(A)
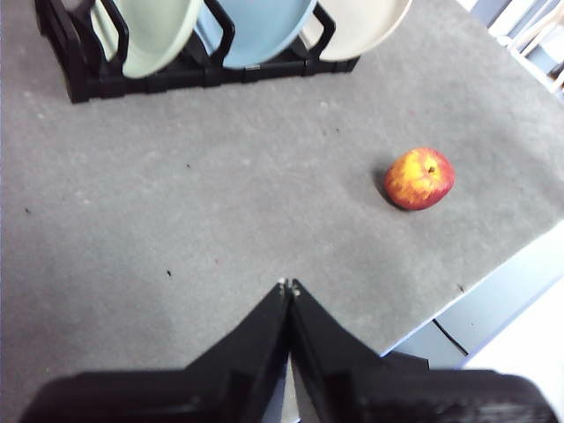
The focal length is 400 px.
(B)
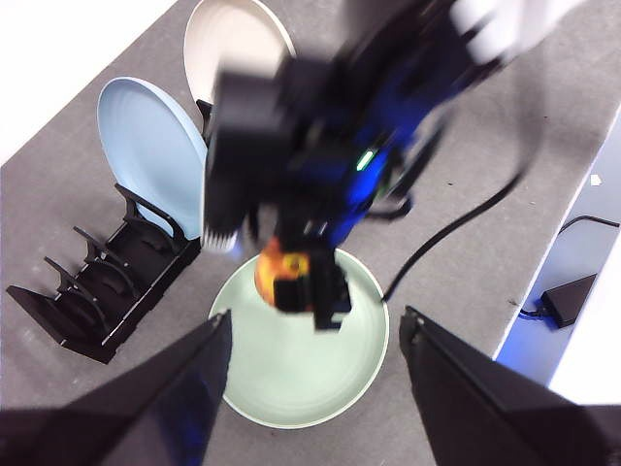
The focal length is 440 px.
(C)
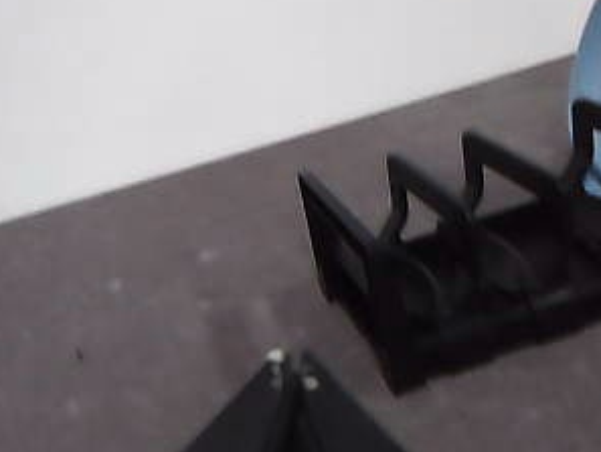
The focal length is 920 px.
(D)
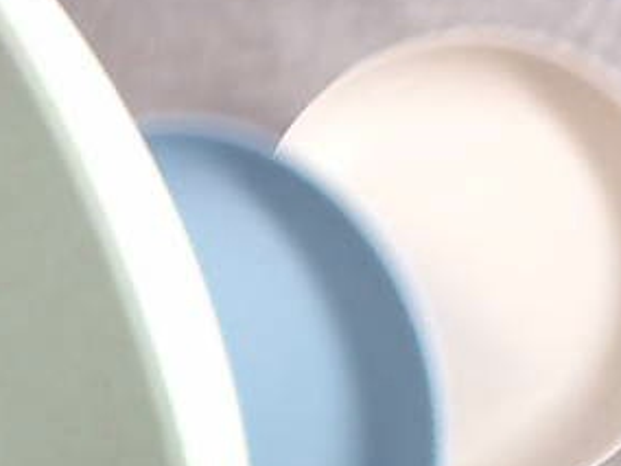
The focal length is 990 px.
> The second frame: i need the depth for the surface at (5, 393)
approximately 52.2 cm
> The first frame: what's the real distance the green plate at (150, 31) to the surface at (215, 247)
approximately 24.0 cm
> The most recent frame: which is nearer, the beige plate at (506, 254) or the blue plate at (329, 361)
the blue plate
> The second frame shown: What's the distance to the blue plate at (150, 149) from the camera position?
approximately 55.1 cm
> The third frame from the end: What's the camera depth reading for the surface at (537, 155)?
approximately 54.4 cm
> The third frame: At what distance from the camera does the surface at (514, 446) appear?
approximately 38.6 cm
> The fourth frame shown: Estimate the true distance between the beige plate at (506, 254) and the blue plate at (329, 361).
approximately 15.1 cm
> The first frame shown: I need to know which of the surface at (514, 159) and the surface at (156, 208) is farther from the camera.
the surface at (514, 159)
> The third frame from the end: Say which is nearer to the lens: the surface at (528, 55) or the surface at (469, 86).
the surface at (469, 86)
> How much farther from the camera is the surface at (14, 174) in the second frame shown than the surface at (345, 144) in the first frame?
19.0 cm
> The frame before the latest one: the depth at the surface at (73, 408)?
approximately 47.7 cm
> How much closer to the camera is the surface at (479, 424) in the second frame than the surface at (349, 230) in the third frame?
34.7 cm
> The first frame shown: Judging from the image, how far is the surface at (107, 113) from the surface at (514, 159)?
approximately 60.6 cm
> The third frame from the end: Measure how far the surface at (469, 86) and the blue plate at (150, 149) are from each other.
approximately 42.4 cm
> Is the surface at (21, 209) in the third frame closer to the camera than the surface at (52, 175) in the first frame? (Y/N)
N
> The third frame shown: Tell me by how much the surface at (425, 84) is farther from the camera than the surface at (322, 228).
approximately 34.8 cm
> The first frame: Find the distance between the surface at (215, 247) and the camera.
approximately 37.2 cm
